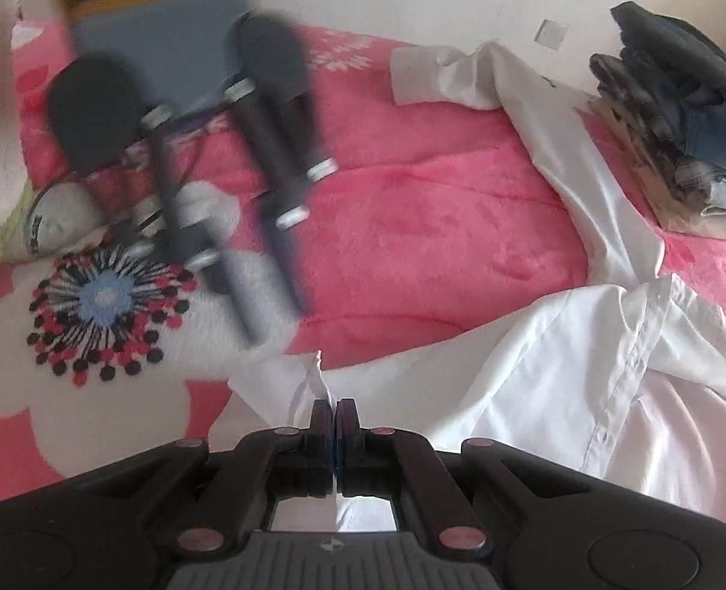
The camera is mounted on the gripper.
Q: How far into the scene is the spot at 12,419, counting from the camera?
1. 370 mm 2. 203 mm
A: 2
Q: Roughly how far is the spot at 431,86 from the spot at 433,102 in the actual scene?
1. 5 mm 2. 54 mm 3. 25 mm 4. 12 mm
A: 3
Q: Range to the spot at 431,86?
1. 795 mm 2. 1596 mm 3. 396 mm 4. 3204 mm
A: 3
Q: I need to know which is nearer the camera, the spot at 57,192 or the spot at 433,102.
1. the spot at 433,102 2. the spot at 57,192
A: 2
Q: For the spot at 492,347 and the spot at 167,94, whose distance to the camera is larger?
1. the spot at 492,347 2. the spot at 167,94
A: 1
